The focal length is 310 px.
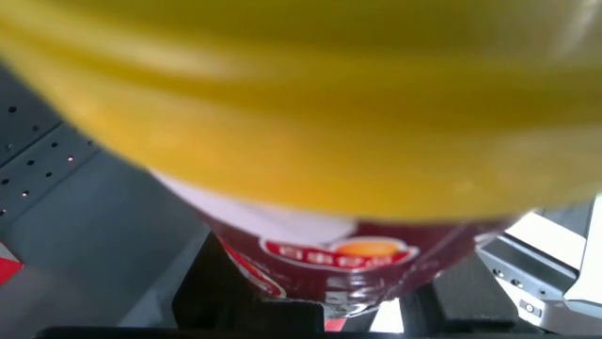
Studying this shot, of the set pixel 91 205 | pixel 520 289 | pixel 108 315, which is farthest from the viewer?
pixel 520 289

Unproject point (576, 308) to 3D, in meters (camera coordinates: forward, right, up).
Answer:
(0.369, 0.326, -0.159)

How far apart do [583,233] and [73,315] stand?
0.572 meters

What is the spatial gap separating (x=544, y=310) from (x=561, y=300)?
0.027 m

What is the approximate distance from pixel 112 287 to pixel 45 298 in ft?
0.175

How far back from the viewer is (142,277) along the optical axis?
0.278 meters

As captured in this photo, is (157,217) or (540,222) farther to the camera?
(540,222)

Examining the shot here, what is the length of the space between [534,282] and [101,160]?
1.725 feet

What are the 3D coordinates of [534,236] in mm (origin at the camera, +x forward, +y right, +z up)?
(392, 296, -79)

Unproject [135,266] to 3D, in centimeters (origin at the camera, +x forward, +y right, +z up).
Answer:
(28.3, -14.9, -8.4)

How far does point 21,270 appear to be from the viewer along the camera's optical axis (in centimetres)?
27.7

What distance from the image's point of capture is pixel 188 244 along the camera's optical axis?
11.61 inches

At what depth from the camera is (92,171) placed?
32.8 cm

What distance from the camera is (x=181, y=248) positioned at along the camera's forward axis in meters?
0.292

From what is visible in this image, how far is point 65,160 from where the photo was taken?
31.4 centimetres

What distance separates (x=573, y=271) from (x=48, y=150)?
589 mm

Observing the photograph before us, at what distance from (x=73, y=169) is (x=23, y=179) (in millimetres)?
42

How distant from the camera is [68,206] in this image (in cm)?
30.9

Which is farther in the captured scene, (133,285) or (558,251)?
(558,251)

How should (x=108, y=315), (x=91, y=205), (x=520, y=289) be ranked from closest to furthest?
(x=108, y=315)
(x=91, y=205)
(x=520, y=289)

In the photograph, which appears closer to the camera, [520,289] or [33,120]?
[33,120]

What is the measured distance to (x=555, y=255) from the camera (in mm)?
382

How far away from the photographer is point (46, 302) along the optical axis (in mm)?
265
